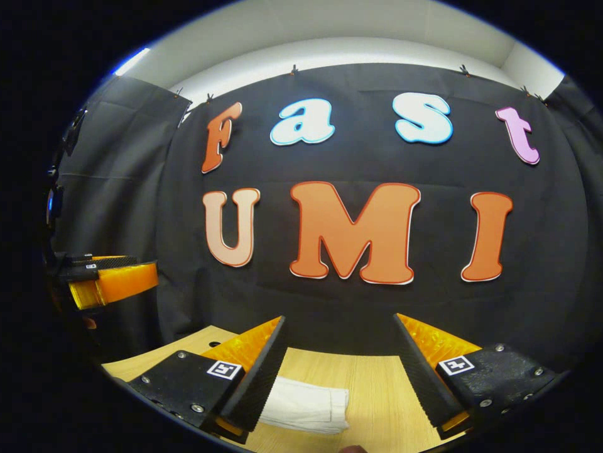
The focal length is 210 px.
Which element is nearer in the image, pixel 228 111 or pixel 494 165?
pixel 494 165

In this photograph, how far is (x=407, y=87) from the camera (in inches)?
18.17

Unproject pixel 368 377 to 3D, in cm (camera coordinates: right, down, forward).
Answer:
(18.6, 54.9, 44.3)

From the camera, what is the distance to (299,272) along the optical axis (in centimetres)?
59.2

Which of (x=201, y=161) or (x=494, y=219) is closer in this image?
(x=494, y=219)

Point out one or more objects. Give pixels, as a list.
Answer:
- folded trousers (308, 405)

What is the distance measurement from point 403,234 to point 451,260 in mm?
170

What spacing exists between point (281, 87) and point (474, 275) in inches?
40.97

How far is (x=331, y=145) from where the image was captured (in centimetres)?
56.2

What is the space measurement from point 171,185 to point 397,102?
0.97 metres

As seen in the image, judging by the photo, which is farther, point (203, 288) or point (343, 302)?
point (203, 288)

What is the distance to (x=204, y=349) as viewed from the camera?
0.60 meters

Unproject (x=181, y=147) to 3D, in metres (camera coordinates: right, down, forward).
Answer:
(-0.603, -0.427, 0.776)

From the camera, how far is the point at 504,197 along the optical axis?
35.9 centimetres

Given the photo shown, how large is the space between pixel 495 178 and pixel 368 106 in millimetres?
485

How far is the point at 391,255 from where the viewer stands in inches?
19.37

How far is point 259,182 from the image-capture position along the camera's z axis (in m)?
0.64

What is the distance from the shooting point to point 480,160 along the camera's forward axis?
38.9 cm
